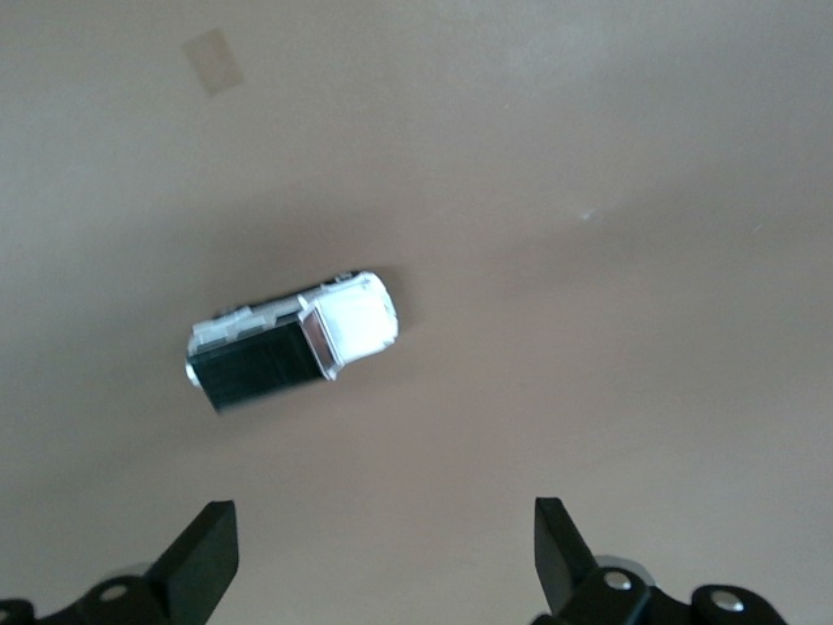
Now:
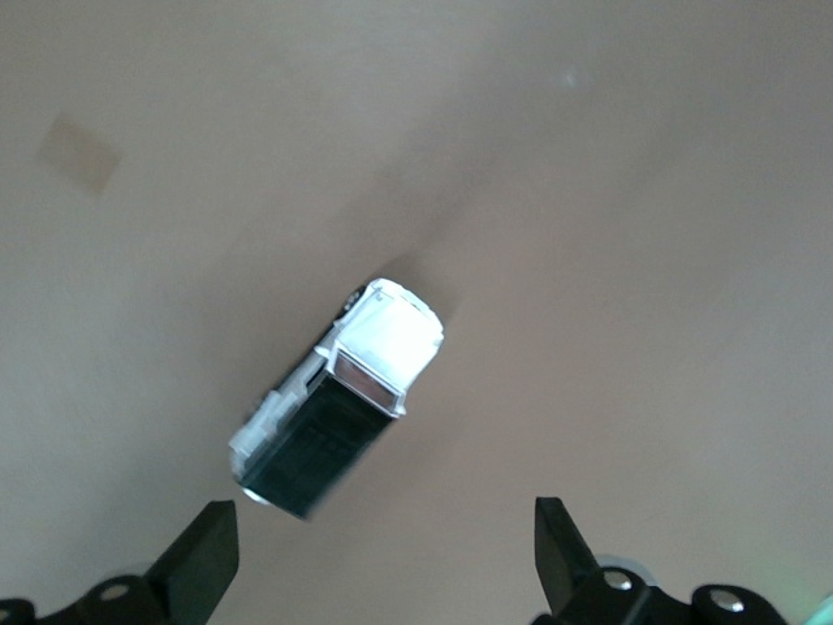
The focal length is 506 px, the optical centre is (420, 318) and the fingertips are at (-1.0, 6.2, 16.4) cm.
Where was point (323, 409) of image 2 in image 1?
[279, 342]
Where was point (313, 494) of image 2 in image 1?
[236, 396]
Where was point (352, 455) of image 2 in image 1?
[280, 386]
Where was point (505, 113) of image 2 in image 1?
[528, 212]
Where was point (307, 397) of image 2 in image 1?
[273, 327]
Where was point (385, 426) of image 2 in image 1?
[316, 379]
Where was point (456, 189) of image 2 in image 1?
[464, 243]
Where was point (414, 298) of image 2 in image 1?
[389, 302]
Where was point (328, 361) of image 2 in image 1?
[302, 310]
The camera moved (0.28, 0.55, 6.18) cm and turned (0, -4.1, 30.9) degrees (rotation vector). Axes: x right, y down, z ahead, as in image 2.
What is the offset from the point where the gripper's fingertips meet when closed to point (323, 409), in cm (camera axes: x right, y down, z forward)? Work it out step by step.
Same point in image 1: (279, 342)
Lens distortion: small
Without the rotation = (279, 342) rotated by (0, 4.1, -30.9) degrees = (347, 400)
Disparity in x = 347 − 323 = 24 px
Pixels from centre = 347 − 420 = -73 px
Depth = (focal length × move right − pixels from centre × move ahead) ÷ disparity = (506 × 0.28 − (-73) × 6.18) ÷ 24 = (141.68 − (-451.14)) ÷ 24 = 592.82 ÷ 24 = 24.7 cm
Right of the camera = (x − centre x) × depth ÷ focal length = (323 − 420) × 24.7 ÷ 506 = -4.7 cm
Down from the camera = (y − centre y) × depth ÷ focal length = (409 − 318) × 24.7 ÷ 506 = 4.4 cm
Offset = (right, down, depth) − fingertips = (-4.7, 4.4, 24.7) − (-1.0, 6.2, 16.4) = (-3.7, -1.8, 8.3) cm
Would closing now pinch that exact spot? no
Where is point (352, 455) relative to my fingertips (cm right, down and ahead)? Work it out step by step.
Same point in image 1: (280, 386)
Lens distortion: small
Without the rotation = (280, 386) rotated by (0, 4.1, -30.9) degrees = (370, 437)
Disparity in x = 370 − 352 = 18 px
Pixels from centre = 370 − 420 = -50 px
Depth = (focal length × move right − pixels from centre × move ahead) ÷ disparity = (506 × 0.28 − (-50) × 6.18) ÷ 18 = (141.68 − (-309)) ÷ 18 = 450.68 ÷ 18 = 25.0 cm
Right of the camera = (x − centre x) × depth ÷ focal length = (352 − 420) × 25.0 ÷ 506 = -3.4 cm
Down from the camera = (y − centre y) × depth ÷ focal length = (455 − 318) × 25.0 ÷ 506 = 6.8 cm
Offset = (right, down, depth) − fingertips = (-3.4, 6.8, 25.0) − (-1.0, 6.2, 16.4) = (-2.4, 0.6, 8.6) cm
Would closing now pinch that exact spot? no
